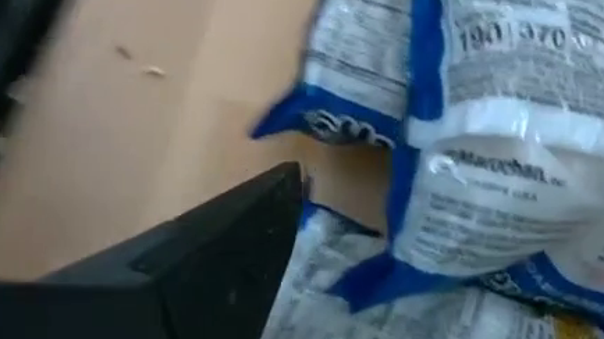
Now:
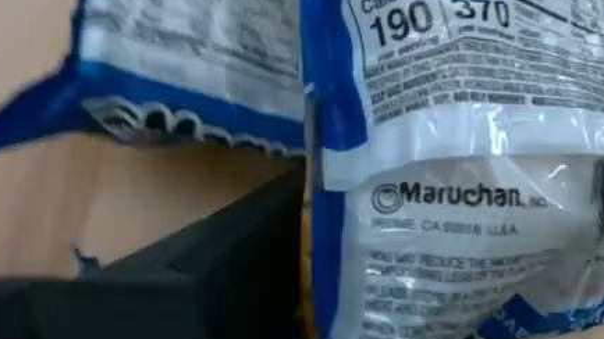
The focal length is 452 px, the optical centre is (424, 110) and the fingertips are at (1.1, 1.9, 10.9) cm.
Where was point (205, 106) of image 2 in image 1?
[377, 120]
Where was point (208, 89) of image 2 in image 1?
[380, 108]
